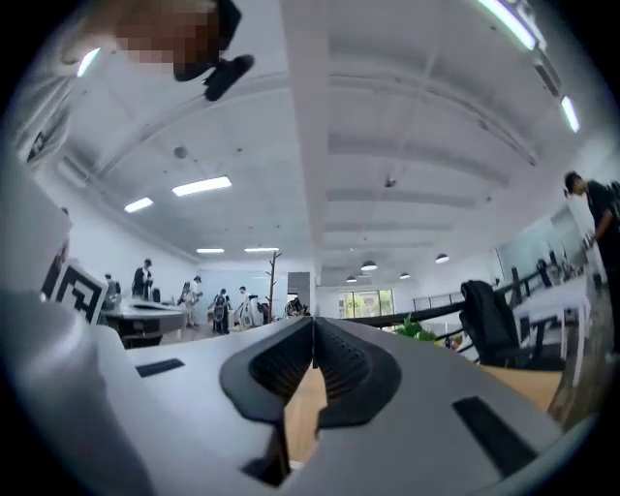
How far away does point (x=303, y=248) sit from the point where this was shot (meters)?
Answer:
5.60 m
the camera and point (x=214, y=144) more than 0.9 m apart?
Answer:
Yes
Find the real distance, not the image one, between point (x=214, y=144) and point (x=236, y=212). Answer in meters.
Answer:
2.14 m
depth of point (x=319, y=194)
Answer in meters.
Answer:
1.39 m
From the camera, how far is point (x=196, y=146) (meters)?
Answer:
1.92 m
